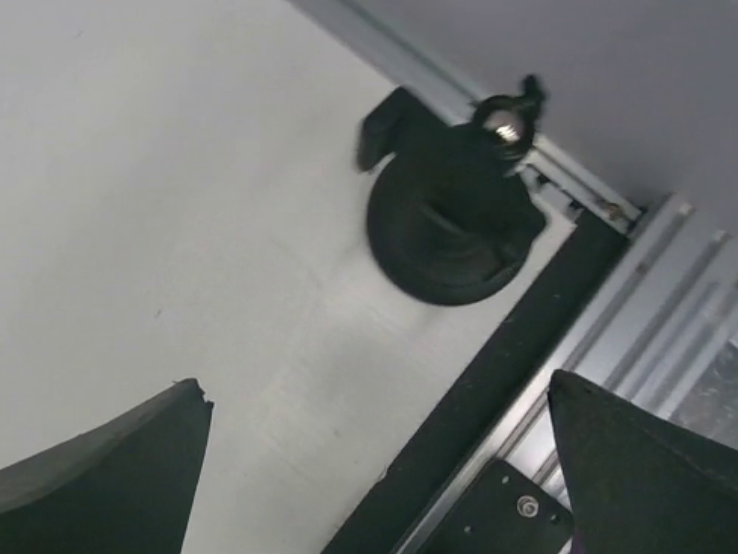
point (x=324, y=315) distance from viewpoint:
15 inches
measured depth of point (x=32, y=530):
3 inches
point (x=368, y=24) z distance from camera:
16 inches
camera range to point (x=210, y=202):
15 inches
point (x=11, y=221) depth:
15 inches
